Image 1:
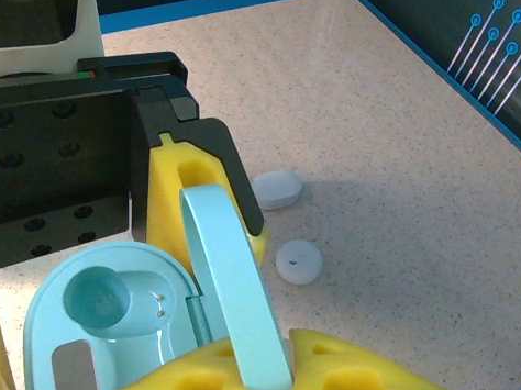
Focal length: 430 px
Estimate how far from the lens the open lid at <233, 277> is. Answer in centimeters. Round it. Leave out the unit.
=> 7
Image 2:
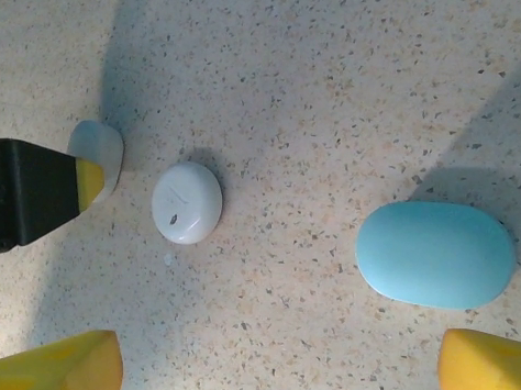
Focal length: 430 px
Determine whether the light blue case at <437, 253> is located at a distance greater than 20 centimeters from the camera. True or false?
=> false
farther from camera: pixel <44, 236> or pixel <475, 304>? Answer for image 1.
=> pixel <475, 304>
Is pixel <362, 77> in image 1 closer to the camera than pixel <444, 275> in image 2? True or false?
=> false
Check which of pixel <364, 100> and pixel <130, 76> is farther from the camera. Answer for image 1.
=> pixel <364, 100>
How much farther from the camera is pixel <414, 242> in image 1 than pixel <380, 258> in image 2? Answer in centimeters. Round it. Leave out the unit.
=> 32
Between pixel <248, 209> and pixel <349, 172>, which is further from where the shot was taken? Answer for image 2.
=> pixel <248, 209>
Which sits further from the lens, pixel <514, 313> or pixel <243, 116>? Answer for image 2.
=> pixel <243, 116>
